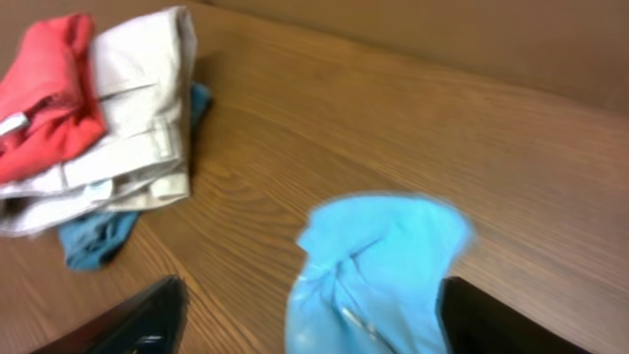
the surface at (344, 47) distance from lens: 45.7 cm
the surface at (293, 38) → the surface at (56, 268) length: 48.7 cm
the surface at (293, 38) z-depth: 50.7 cm
the surface at (56, 268) depth estimate: 44.8 cm
